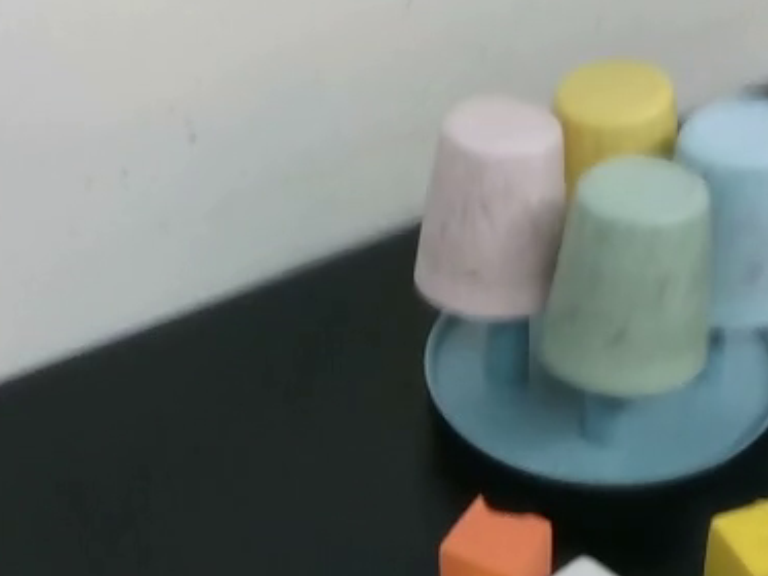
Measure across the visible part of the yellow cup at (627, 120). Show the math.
True span ≈ 5.7 cm
Edges: (562, 130), (674, 113)
Span in pixels = sqrt((674 - 562)^2 + (130 - 113)^2) = 113 px
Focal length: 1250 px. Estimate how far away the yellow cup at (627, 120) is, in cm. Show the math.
Depth = focal length * true span / span in pixels = 1250 * 5.7 / 113 = 63.1 cm
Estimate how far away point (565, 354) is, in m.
0.594
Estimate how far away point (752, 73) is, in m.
0.984
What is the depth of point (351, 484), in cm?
62.0
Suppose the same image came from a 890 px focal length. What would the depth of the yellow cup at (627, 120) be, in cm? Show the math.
Depth = focal length * true span / span in pixels = 890 * 5.7 / 113 = 44.9 cm
